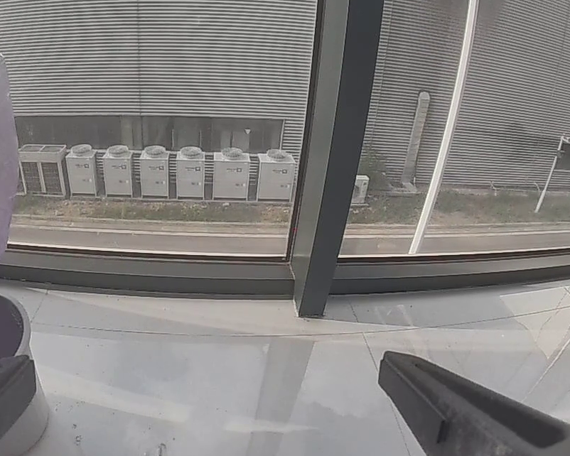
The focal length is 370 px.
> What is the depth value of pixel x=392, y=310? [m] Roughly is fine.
Around 0.97 m.
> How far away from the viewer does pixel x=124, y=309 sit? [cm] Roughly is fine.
Around 83 cm.
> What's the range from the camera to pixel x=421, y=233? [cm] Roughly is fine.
Around 104 cm.
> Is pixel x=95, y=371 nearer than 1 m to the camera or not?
Yep.
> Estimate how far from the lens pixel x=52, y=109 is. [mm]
Around 694 mm.
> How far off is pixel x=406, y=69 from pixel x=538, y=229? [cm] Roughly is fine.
Around 77 cm.
